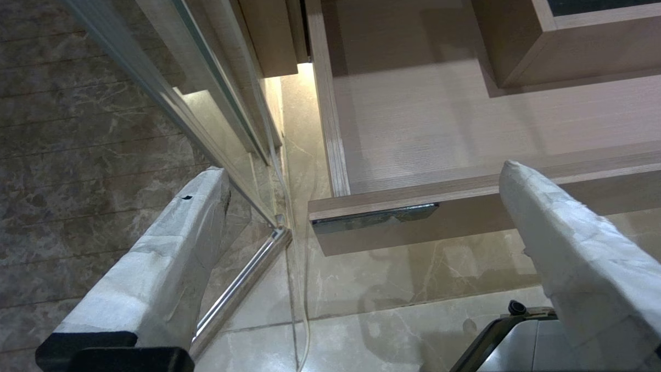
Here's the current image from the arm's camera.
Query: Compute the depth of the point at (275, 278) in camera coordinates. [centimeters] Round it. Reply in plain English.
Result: Along the camera's viewing axis, the point at (275, 278) is 62 cm out.
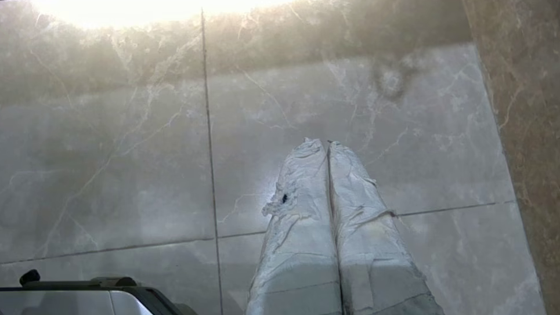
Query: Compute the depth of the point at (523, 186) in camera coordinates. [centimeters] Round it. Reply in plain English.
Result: Along the camera's viewing axis, the point at (523, 186) is 68 cm out.
